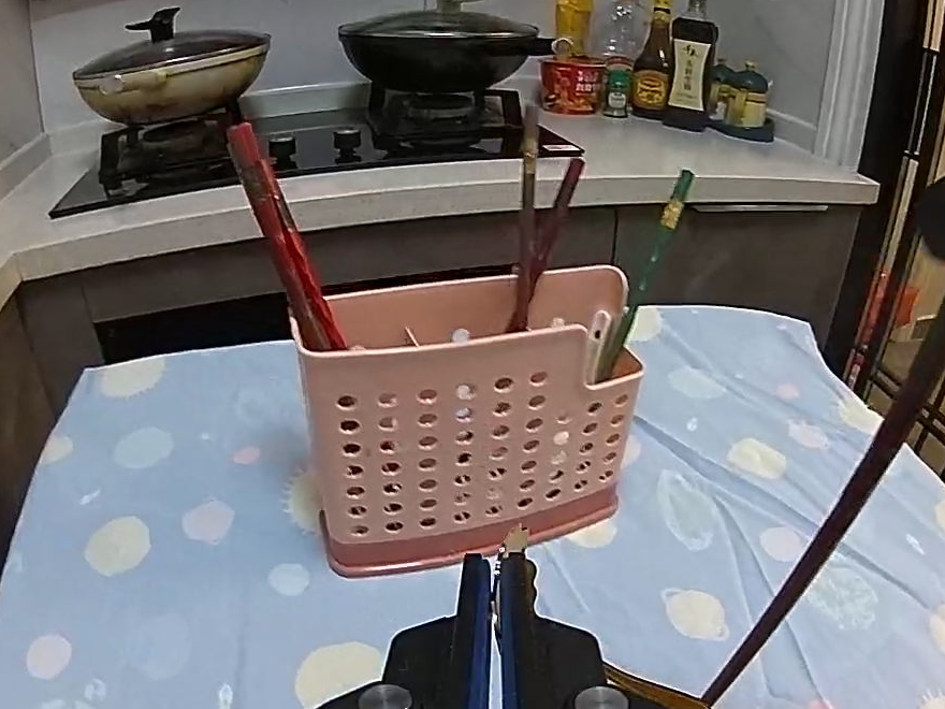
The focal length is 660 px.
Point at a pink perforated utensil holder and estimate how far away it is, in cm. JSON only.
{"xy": [448, 442], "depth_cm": 32.9}
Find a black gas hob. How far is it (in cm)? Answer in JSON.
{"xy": [161, 160], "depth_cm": 84.8}
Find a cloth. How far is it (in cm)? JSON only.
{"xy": [168, 596], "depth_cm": 33.4}
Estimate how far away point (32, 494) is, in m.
0.388
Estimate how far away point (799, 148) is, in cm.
113.2
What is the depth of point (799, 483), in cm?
44.2
